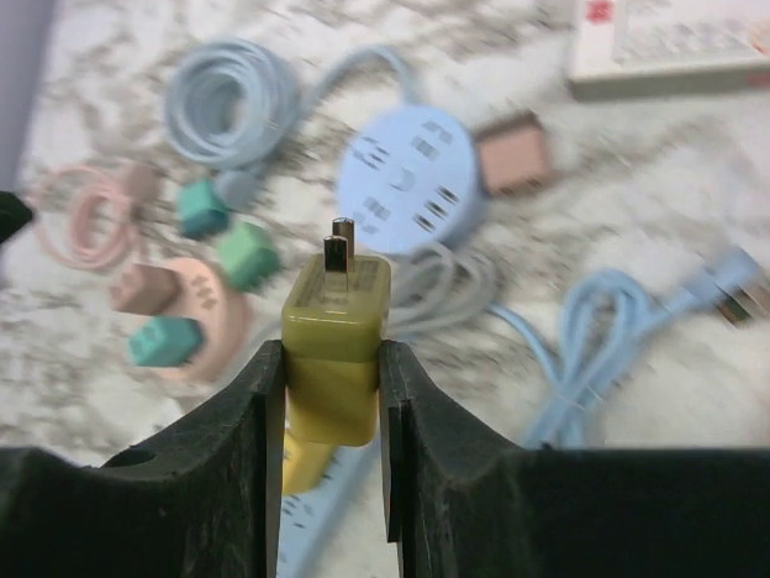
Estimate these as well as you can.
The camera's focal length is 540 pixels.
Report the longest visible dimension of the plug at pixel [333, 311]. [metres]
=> 0.064 metres
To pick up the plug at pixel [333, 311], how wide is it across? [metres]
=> 0.026 metres
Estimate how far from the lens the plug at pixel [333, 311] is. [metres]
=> 0.140 metres
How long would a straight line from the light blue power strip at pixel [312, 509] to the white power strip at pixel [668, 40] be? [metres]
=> 0.366 metres
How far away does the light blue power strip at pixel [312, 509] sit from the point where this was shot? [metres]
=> 0.372 metres
